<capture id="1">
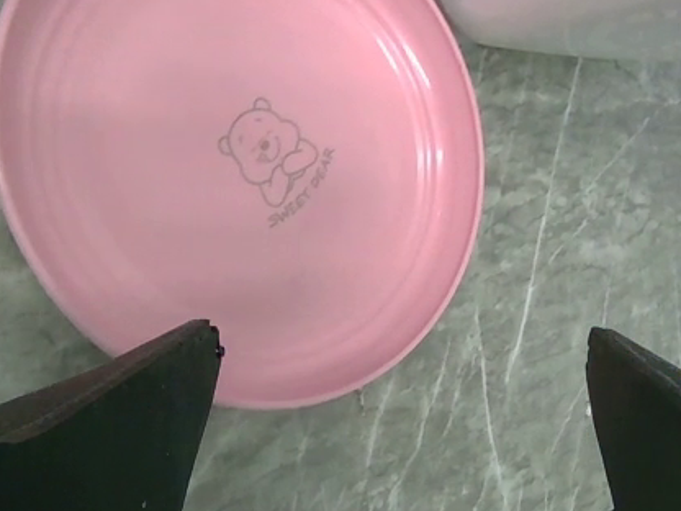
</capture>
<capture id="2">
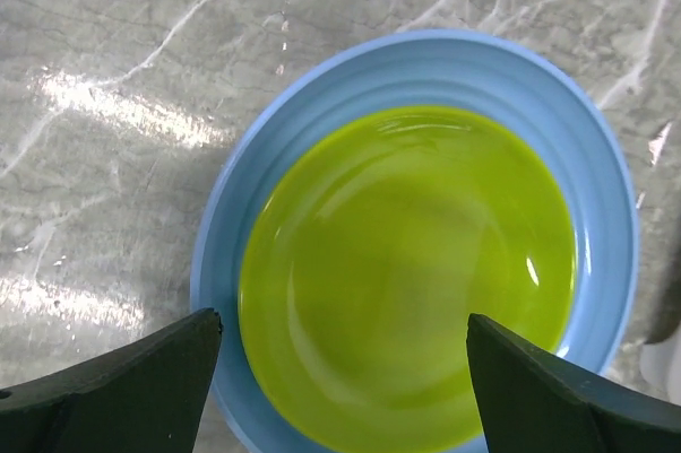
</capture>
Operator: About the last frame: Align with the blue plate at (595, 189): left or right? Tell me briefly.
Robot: Easy: right.
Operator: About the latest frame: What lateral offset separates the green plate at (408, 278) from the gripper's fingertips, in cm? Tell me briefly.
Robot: Close to 2.6 centimeters right.
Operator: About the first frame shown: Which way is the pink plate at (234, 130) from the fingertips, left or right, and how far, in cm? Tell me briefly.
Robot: Roughly 7.3 centimeters left.
